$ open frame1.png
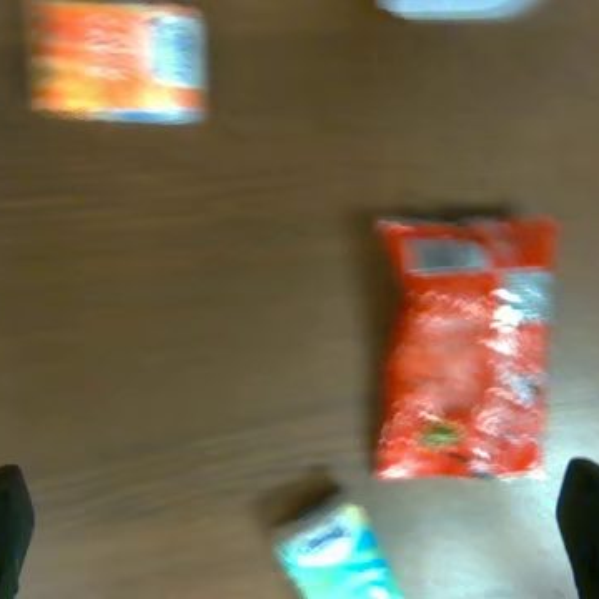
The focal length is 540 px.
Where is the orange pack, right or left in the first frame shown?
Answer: Left
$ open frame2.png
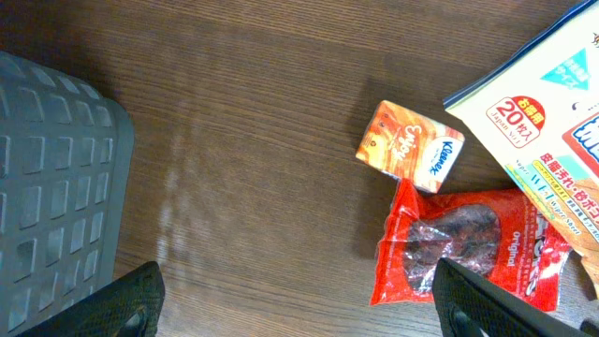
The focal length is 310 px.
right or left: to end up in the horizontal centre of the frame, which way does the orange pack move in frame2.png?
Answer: Left
